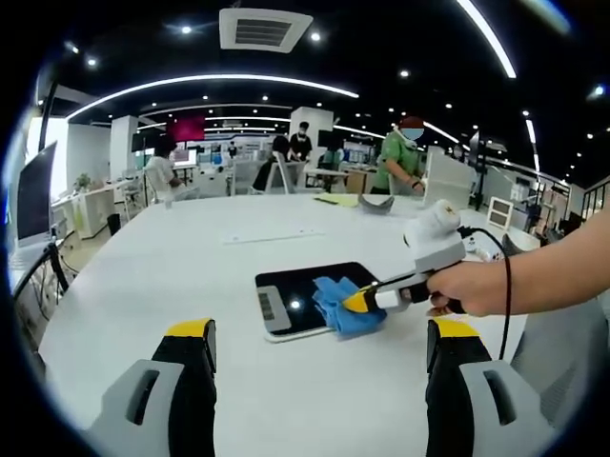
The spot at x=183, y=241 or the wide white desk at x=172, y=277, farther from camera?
spot at x=183, y=241

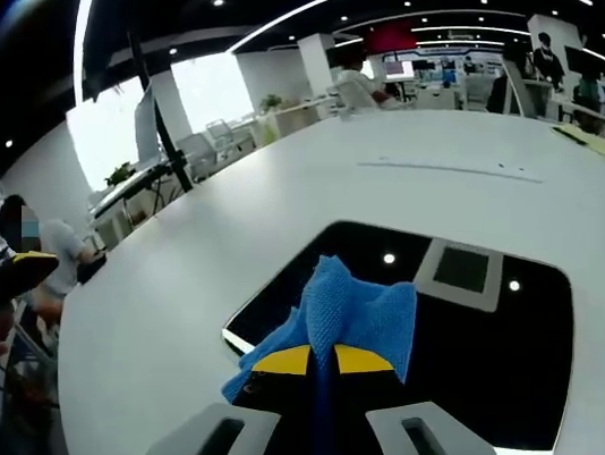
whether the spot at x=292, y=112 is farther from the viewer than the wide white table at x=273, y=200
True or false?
True

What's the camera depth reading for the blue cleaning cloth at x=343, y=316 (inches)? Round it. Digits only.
5

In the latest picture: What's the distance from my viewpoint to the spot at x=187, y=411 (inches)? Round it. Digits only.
4

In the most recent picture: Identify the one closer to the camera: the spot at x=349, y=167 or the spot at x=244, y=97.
spot at x=349, y=167

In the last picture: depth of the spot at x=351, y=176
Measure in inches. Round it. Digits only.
14

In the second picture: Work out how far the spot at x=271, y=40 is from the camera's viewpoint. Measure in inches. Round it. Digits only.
171

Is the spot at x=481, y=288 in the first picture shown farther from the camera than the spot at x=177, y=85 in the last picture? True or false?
False

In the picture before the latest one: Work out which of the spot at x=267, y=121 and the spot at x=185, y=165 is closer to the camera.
spot at x=185, y=165

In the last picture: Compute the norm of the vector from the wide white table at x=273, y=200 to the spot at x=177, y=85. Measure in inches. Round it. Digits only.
192

